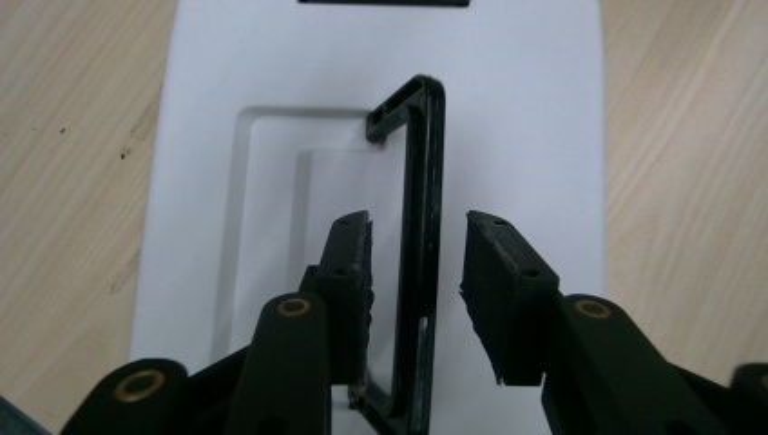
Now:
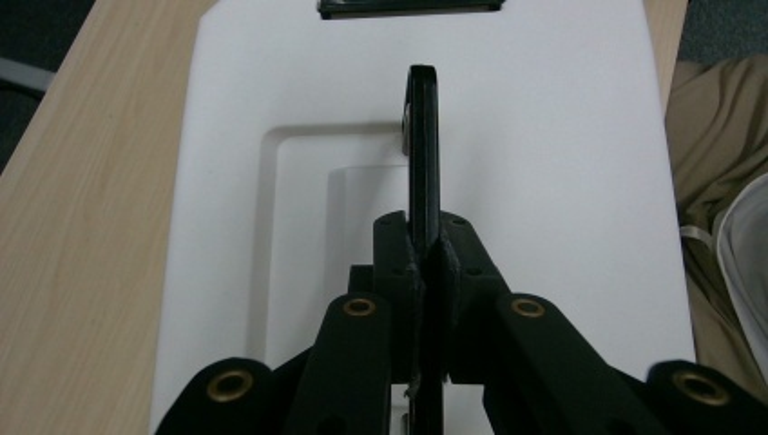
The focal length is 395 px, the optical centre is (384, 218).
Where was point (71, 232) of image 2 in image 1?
out of view
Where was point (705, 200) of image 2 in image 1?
out of view
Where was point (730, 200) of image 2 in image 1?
out of view
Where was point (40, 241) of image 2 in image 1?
out of view
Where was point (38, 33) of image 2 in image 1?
out of view
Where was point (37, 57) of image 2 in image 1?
out of view
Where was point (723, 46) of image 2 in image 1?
out of view
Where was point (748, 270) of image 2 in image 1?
out of view
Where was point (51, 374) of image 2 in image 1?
out of view
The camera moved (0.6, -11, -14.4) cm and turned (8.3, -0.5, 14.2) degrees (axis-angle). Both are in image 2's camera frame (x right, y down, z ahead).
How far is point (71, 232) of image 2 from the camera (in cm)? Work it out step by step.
In image 1: out of view, so can't triangulate
Depth ≈ 37.8 cm
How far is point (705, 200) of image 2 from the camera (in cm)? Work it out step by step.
In image 1: out of view, so can't triangulate
Depth ≈ 42.2 cm
